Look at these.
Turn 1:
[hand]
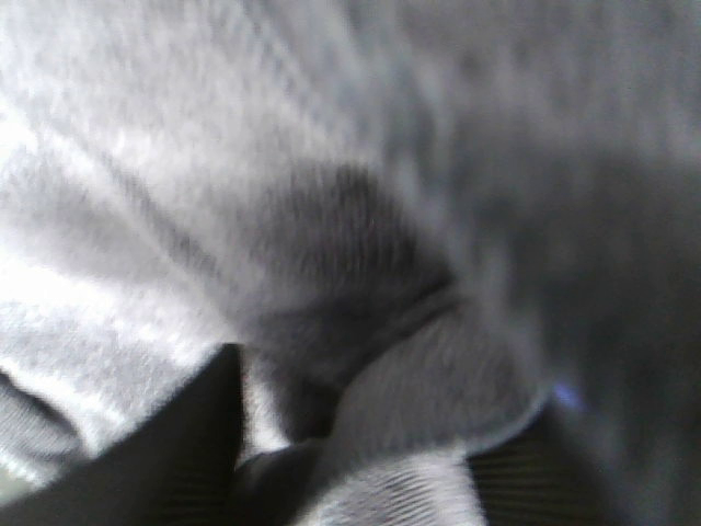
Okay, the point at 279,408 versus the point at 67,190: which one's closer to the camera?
point at 67,190
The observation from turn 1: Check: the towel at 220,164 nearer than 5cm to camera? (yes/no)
No.
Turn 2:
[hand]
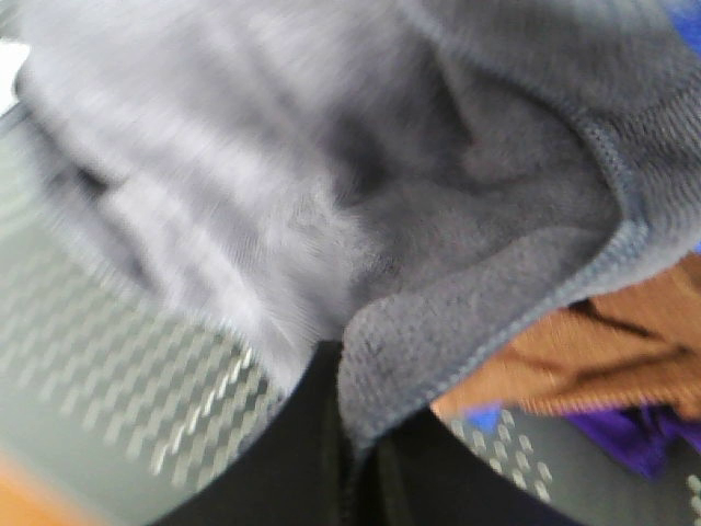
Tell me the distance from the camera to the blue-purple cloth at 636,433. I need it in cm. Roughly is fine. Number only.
24
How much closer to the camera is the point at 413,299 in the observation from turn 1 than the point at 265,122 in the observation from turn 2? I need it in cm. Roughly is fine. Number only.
7
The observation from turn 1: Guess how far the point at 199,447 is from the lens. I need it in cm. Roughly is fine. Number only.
9
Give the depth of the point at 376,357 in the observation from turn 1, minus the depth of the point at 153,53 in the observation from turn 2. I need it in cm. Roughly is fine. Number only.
-6
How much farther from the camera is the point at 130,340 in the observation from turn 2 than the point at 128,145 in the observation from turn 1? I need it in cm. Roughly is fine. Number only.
14
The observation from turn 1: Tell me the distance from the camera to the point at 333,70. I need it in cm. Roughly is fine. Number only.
9
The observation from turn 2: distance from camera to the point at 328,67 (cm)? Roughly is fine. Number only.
16
